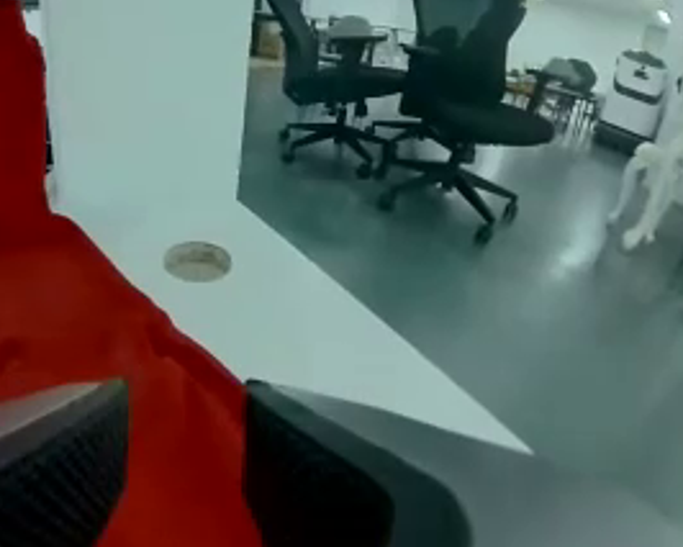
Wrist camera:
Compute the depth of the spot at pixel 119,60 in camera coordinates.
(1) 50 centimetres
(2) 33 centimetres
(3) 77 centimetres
(2) 33 centimetres
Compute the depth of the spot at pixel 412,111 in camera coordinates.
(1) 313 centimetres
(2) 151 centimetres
(2) 151 centimetres
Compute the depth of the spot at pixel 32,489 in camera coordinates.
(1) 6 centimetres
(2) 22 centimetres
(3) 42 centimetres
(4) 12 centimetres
(1) 6 centimetres
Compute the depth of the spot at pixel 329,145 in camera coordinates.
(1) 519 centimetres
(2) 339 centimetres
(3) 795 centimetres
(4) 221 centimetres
(4) 221 centimetres
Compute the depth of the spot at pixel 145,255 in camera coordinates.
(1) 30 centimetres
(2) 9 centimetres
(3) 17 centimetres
(1) 30 centimetres
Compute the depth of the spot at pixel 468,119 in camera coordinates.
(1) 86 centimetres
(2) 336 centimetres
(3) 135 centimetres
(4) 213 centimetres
(3) 135 centimetres
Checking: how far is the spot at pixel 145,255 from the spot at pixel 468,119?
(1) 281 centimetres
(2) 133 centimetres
(2) 133 centimetres
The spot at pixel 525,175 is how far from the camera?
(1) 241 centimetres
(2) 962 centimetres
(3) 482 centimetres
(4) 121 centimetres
(1) 241 centimetres
